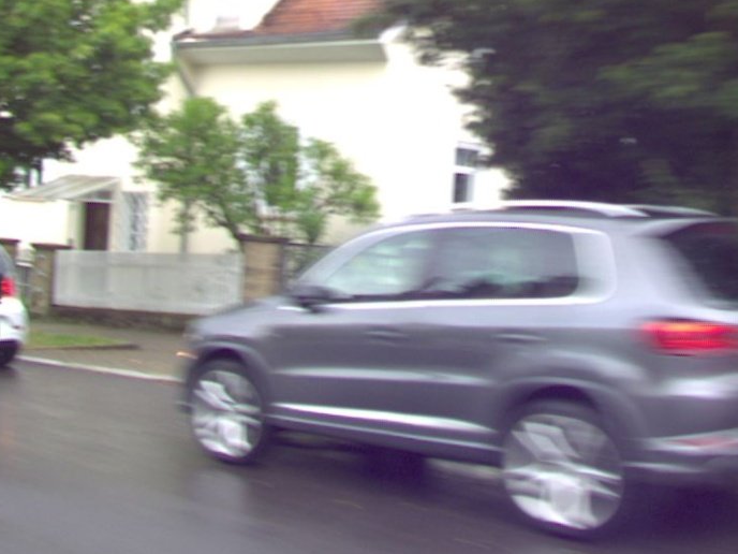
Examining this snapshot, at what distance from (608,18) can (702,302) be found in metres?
3.29

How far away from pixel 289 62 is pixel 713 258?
15.6 metres

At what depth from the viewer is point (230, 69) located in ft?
68.8

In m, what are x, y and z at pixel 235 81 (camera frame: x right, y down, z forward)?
(-2.59, -3.73, 20.94)

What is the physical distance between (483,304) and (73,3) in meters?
12.1

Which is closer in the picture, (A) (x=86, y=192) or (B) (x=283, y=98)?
(B) (x=283, y=98)

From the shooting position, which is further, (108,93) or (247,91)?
(247,91)

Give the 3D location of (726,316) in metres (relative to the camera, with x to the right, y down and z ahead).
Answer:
(1.71, 0.18, 5.04)

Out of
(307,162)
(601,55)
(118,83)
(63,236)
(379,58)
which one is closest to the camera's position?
(601,55)

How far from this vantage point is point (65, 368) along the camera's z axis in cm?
1252

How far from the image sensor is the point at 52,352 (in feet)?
48.2

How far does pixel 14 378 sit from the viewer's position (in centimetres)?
1192

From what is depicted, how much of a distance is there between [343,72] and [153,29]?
13.4ft

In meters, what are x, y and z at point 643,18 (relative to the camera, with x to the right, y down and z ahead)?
(1.93, -1.76, 7.34)

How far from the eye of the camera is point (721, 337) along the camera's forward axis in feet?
16.4

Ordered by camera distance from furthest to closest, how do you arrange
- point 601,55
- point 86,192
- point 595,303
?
point 86,192, point 601,55, point 595,303

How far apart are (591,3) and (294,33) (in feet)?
40.7

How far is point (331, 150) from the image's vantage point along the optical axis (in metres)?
17.7

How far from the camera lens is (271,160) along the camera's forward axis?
17.3 m

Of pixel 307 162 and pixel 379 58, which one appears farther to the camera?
pixel 307 162

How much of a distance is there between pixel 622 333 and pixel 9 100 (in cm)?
1204

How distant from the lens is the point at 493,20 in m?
8.67

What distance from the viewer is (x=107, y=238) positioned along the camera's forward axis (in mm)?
22541
